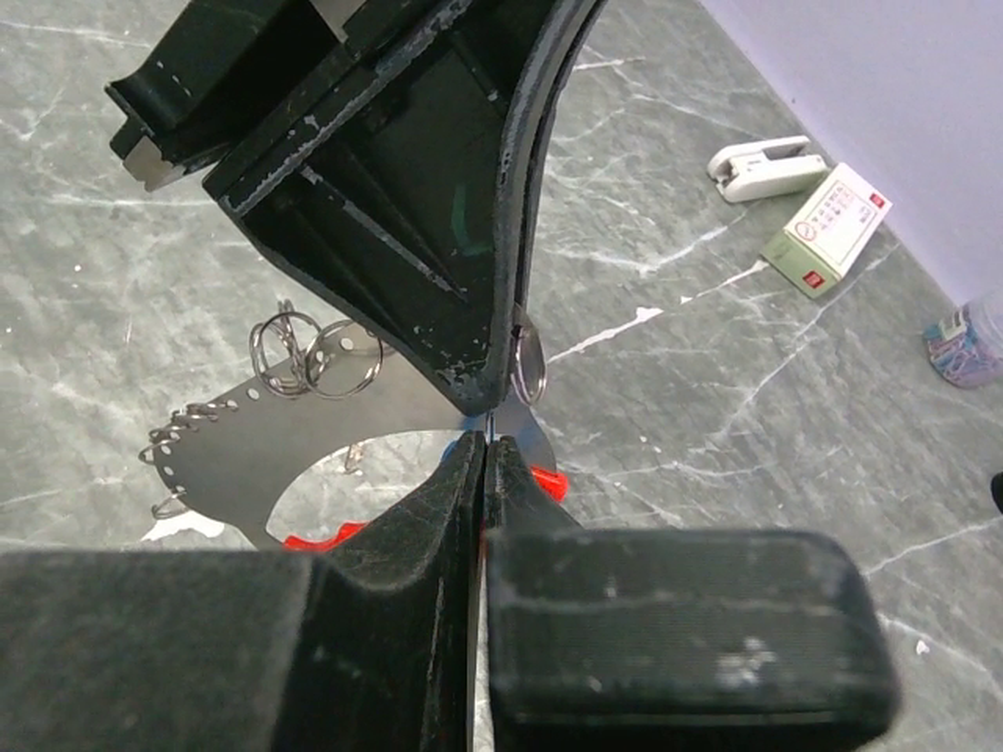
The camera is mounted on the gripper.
Measured across, the white stapler comes to 4.4cm.
The distance from the camera to the white stapler is 47.7cm.
The physical width of the small box comes out to 5.3cm.
